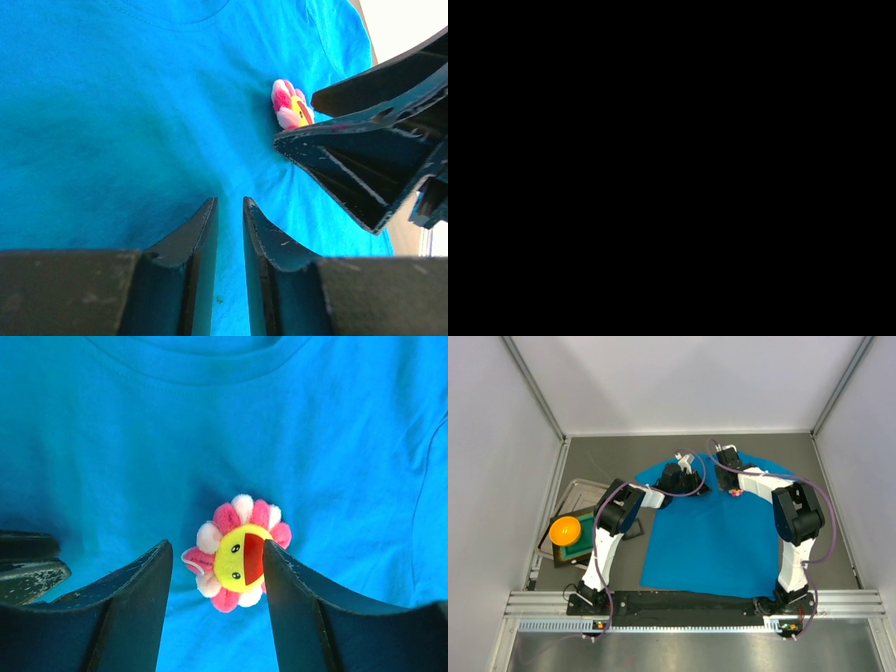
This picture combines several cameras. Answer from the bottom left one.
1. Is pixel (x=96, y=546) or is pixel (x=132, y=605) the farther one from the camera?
pixel (x=96, y=546)
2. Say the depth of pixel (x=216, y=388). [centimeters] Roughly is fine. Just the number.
15
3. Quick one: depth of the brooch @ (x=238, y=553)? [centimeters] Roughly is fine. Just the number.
15
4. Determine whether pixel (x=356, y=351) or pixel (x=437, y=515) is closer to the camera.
pixel (x=356, y=351)
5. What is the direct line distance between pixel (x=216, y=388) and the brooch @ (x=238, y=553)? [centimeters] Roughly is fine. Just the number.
9
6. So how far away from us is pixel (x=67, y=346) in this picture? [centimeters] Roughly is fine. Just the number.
13
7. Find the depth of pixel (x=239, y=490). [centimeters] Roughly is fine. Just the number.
17
